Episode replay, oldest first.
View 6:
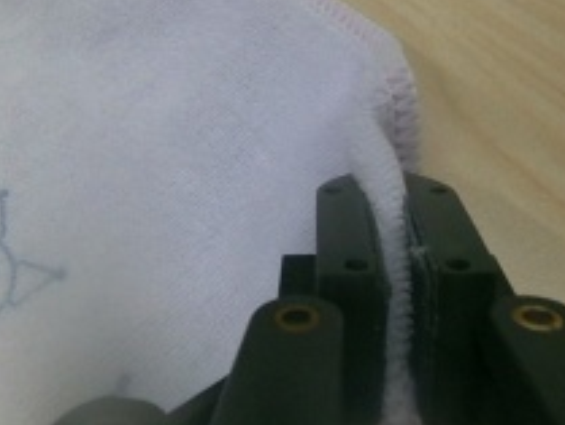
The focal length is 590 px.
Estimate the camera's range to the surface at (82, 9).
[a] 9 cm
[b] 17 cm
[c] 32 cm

[b]

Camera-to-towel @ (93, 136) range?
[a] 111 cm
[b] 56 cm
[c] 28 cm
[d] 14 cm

[d]

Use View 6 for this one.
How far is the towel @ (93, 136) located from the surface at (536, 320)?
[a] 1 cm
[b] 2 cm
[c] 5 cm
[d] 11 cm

[d]

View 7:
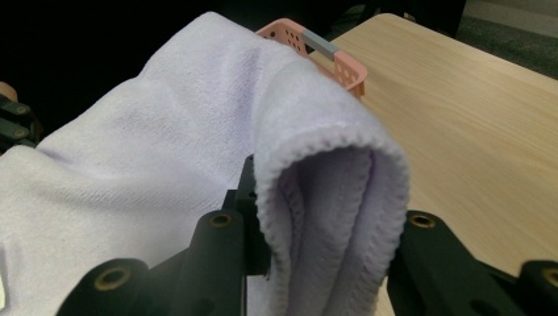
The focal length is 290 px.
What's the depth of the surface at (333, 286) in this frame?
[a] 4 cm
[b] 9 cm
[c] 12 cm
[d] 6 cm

[b]

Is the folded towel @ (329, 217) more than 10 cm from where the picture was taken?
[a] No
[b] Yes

[a]

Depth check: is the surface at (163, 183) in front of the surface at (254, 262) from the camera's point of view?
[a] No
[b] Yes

[a]

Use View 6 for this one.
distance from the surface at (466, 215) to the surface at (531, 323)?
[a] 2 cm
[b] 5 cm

[a]

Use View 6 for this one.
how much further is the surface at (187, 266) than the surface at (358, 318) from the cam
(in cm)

4 cm

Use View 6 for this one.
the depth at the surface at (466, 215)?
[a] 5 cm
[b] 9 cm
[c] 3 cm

[b]

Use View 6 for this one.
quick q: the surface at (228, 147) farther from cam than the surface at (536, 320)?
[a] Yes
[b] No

[a]

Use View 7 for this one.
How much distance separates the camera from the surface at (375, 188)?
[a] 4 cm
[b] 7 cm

[b]

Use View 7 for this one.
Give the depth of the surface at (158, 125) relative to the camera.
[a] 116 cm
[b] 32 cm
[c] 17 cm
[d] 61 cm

[c]

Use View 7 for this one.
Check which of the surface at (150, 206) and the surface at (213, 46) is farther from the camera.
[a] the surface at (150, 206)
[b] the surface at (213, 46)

[b]

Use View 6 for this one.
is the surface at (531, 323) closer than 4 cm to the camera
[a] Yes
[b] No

[b]

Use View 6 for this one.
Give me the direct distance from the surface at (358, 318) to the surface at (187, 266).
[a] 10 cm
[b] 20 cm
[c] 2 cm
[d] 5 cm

[d]

